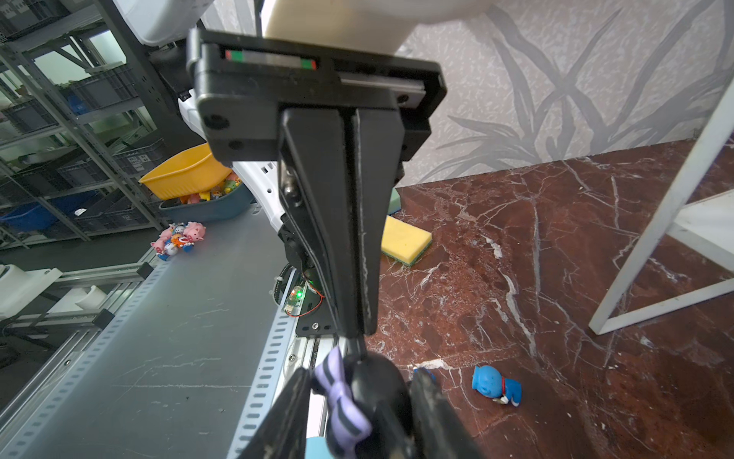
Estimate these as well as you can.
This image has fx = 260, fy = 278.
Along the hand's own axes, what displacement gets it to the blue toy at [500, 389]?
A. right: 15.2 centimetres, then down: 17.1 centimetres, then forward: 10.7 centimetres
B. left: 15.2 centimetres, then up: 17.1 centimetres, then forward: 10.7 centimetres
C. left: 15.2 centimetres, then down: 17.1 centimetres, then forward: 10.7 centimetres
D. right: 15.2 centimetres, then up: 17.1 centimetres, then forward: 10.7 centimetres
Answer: A.
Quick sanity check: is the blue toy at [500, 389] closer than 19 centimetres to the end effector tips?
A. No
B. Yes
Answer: A.
